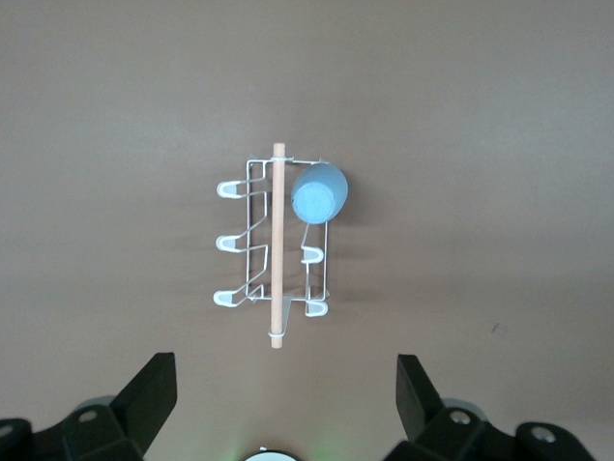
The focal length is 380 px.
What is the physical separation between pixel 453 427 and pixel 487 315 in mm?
602

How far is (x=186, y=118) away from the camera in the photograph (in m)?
0.603

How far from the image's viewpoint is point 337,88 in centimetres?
58.9

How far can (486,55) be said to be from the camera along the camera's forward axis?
0.575 meters

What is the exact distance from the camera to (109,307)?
65.0cm

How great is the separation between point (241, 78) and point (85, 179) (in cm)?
30.6

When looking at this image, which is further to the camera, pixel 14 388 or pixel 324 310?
pixel 14 388

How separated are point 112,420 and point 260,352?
0.574 metres

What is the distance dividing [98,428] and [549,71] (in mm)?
710

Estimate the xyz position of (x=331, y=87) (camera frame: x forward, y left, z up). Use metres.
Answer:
(0.589, -0.038, 0.224)

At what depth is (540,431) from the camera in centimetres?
9.6

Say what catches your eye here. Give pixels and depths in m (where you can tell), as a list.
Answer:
- white wire cup holder [277,242]
- light blue cup [318,193]: 0.451 m

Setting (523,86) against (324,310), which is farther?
(523,86)

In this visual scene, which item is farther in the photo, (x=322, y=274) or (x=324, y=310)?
(x=322, y=274)

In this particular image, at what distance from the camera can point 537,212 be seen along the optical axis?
1.987 ft

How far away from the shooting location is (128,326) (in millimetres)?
653

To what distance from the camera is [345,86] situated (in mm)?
588

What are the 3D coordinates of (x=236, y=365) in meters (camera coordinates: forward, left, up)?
(0.658, 0.125, -0.239)
